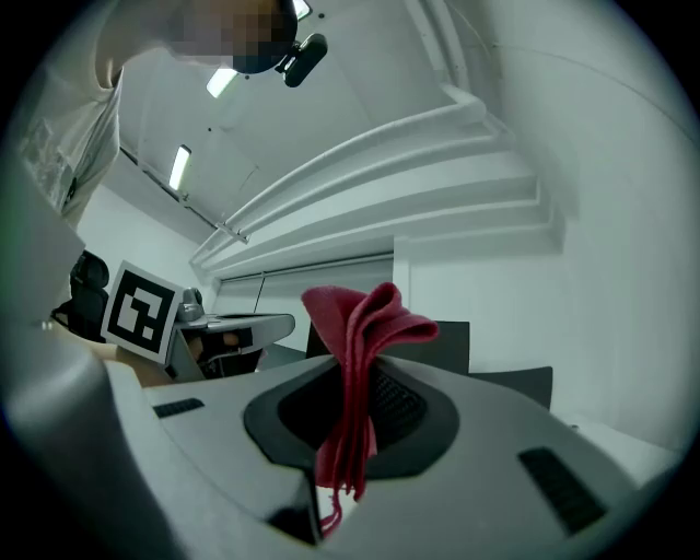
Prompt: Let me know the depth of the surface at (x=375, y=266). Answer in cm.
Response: Approximately 124.6 centimeters.

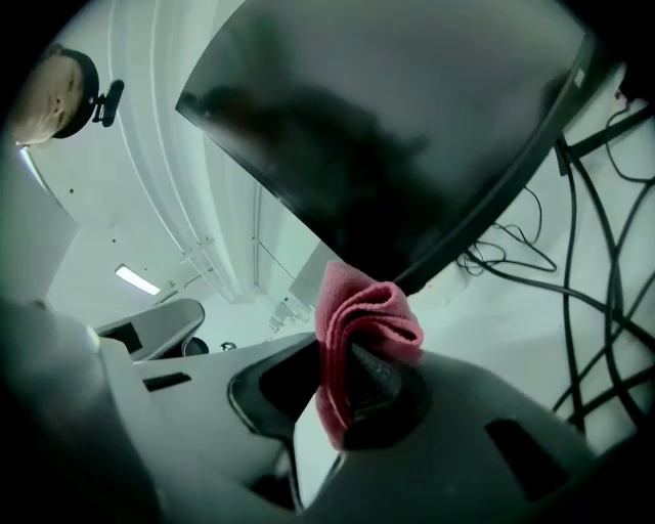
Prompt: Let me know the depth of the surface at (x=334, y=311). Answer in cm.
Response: Approximately 9.8 centimeters.

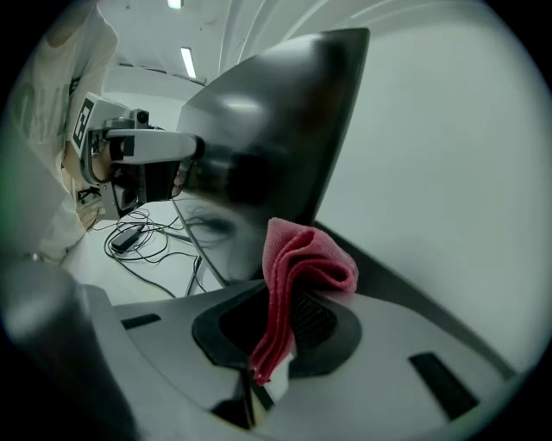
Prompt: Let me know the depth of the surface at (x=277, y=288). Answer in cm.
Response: Approximately 9.1 centimeters.

